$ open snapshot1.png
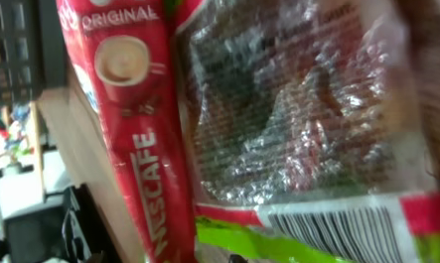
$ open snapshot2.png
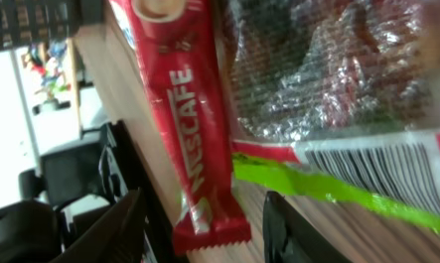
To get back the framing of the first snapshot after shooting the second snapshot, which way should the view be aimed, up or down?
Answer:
up
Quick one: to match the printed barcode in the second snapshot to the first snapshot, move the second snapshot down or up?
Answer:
down
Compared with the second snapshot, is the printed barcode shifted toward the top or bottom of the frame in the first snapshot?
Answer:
bottom
